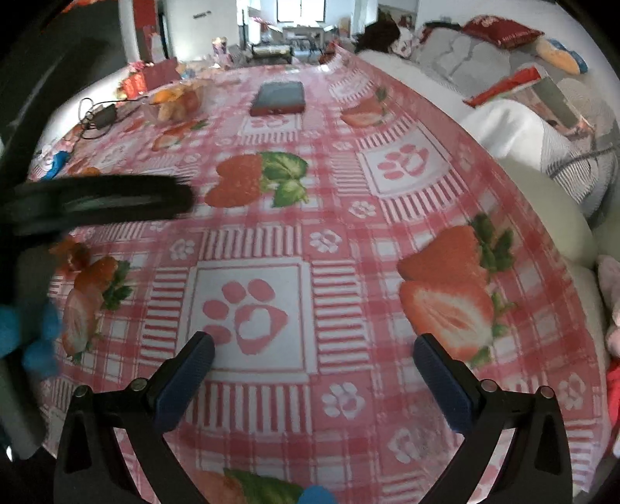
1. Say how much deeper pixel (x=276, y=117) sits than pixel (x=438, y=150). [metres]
0.112 m
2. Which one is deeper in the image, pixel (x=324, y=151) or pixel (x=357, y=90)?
pixel (x=357, y=90)
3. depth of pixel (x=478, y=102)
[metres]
0.615 m
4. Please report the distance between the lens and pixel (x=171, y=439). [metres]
0.082 m
